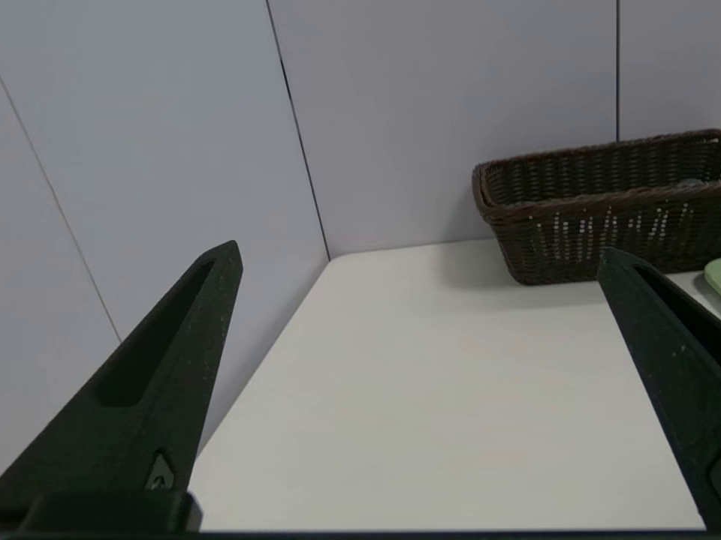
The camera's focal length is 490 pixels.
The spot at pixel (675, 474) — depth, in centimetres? 26.6 centimetres
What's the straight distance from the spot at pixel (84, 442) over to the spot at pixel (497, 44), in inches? 24.0 inches
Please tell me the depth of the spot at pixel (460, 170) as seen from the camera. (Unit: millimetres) 639 millimetres
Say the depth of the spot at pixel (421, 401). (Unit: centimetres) 37.7 centimetres
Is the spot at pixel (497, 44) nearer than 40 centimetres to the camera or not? no
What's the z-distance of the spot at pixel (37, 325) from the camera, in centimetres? 27.1 centimetres
